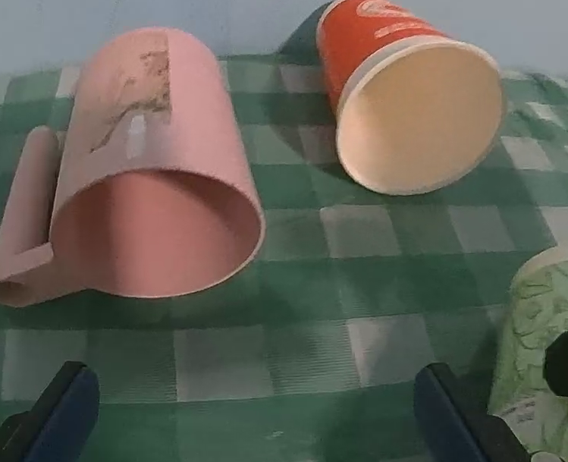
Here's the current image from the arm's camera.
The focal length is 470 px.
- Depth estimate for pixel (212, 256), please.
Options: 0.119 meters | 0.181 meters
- 0.181 meters
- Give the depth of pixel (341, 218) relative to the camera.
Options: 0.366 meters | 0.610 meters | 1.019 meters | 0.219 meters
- 0.219 meters
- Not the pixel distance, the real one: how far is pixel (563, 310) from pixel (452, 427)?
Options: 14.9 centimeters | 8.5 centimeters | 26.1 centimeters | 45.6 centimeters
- 8.5 centimeters
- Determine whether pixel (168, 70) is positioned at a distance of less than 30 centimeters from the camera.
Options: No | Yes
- Yes
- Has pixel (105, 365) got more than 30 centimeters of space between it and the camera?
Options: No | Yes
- No
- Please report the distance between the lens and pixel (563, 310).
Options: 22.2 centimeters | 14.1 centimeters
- 14.1 centimeters
